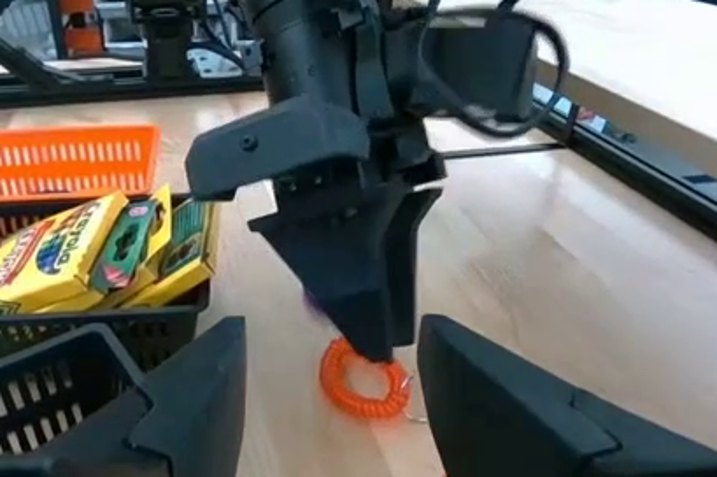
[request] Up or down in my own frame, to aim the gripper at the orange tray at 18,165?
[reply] down
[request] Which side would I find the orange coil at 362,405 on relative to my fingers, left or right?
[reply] right
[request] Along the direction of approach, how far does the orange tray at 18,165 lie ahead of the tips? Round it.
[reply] approximately 33 centimeters
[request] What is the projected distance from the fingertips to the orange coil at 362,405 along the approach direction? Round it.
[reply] approximately 14 centimeters
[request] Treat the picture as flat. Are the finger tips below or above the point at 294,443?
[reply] above
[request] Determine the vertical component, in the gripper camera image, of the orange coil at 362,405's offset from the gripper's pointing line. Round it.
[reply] down 12 centimeters
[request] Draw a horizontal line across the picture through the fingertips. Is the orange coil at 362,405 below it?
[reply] yes
